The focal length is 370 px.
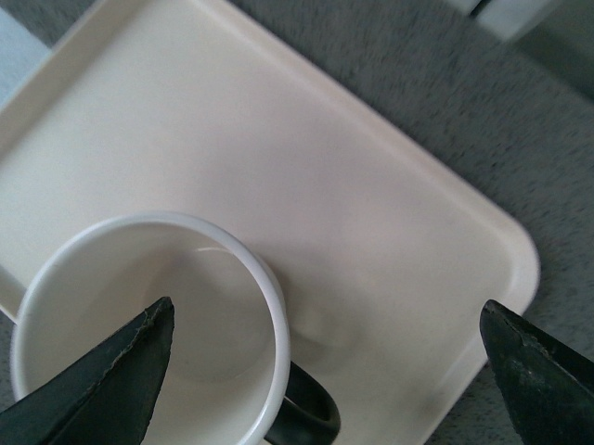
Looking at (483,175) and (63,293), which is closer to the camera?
(63,293)

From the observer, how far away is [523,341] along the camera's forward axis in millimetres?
82

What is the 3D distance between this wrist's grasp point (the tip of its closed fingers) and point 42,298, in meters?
0.103

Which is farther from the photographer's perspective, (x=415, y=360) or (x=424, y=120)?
(x=424, y=120)

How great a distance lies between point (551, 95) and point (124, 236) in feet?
0.862

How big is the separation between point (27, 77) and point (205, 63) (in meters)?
0.112

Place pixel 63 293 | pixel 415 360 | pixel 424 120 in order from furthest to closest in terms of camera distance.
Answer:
pixel 424 120
pixel 415 360
pixel 63 293

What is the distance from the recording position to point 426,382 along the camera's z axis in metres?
0.209

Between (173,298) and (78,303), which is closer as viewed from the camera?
(78,303)

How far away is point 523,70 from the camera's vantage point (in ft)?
0.778

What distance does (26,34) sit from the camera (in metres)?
0.238

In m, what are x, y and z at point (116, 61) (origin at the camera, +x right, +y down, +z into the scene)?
(-0.116, -0.106, 0.235)

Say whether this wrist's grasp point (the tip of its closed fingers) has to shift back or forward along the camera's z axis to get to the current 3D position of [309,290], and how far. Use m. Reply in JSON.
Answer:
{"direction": "forward", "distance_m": 0.115}

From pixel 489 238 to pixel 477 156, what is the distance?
0.052m

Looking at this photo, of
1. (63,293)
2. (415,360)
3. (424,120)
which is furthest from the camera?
(424,120)

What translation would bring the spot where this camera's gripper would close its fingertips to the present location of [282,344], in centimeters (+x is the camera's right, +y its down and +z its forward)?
(-1.3, 1.8, 2.6)

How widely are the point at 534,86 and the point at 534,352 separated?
8.67 inches

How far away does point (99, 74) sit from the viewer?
0.234m

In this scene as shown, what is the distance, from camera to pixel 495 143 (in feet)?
0.754

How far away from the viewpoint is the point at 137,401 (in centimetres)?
8.1

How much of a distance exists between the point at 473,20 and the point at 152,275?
260mm

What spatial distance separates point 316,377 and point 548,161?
0.194 meters

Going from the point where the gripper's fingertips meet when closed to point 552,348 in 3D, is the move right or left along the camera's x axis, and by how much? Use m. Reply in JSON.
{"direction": "right", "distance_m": 0.047}

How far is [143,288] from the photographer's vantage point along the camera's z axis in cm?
20.4

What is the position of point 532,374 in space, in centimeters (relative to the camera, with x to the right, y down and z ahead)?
(5.2, 3.2, 8.0)

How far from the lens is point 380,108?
0.232m

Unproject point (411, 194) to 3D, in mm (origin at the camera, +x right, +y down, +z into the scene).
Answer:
(69, -20, 223)
